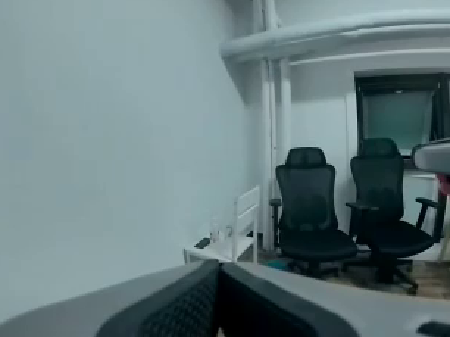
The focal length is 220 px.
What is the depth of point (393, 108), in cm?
201.2
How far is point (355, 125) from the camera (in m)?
1.914
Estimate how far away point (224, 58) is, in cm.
201.0
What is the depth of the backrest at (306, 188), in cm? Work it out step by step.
Real size ~ 46.5 cm
Edge pixels: (280, 190), (333, 187)
Apparent size = sqrt((333 - 280)**2 + (190 - 187)**2) = 53 px
Distance from the camera = focal length * real size / apparent size = 220 * 46.5 / 53 = 193.0 cm
